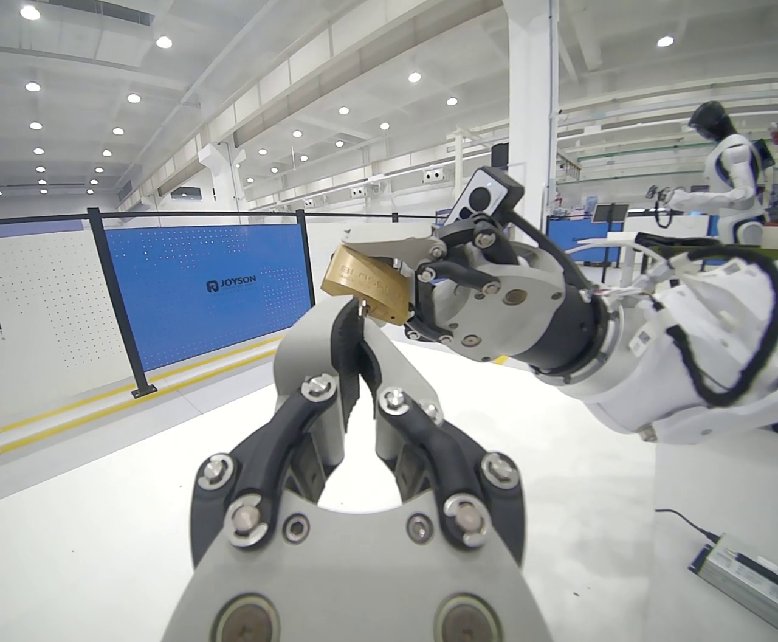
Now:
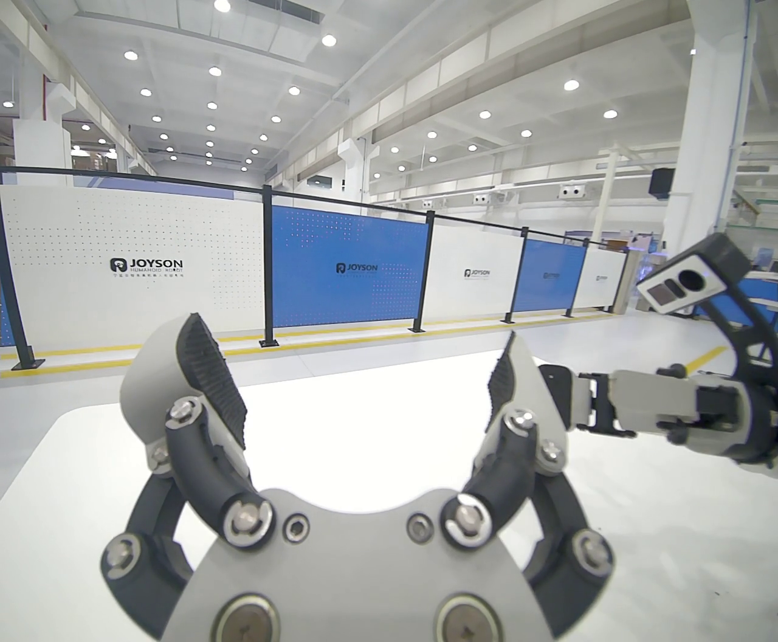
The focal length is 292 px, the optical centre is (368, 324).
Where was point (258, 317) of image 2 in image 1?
[124, 364]
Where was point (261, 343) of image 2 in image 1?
[134, 393]
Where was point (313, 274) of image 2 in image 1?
[181, 299]
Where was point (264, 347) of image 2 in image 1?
[138, 397]
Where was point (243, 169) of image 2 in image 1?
[89, 192]
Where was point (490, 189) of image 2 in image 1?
[364, 182]
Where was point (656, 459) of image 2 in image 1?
[499, 426]
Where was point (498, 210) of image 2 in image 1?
[376, 200]
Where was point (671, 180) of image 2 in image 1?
[507, 153]
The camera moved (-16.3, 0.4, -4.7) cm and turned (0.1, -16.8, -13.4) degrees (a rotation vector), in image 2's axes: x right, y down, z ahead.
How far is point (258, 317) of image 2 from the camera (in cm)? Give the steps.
In image 1: (124, 364)
Lens distortion: too large to triangulate
Depth by eye ≈ 223.9 cm
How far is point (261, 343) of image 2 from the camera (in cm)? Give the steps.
In image 1: (134, 393)
Lens distortion: too large to triangulate
Depth by eye ≈ 225.5 cm
